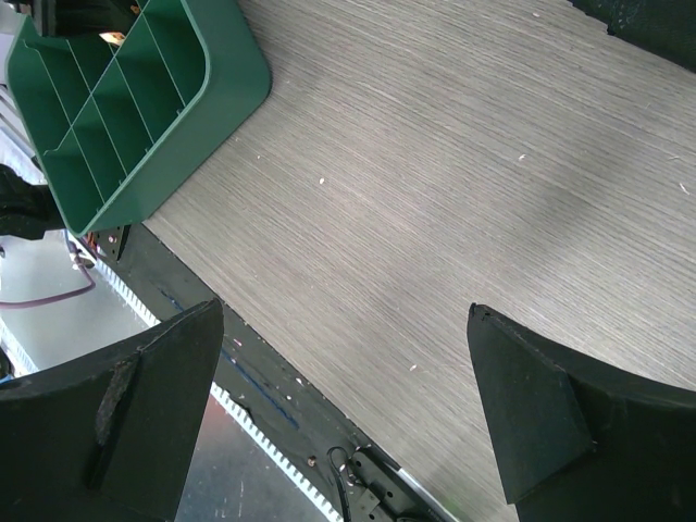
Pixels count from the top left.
**In this picture, how far from the camera is the spot at pixel (382, 444)? Round it.**
41 centimeters.

**What's the depth to the spot at pixel (408, 404)? Round it.**
38 centimeters.

**Range to the spot at pixel (450, 306)? Round it.**
35 centimeters.

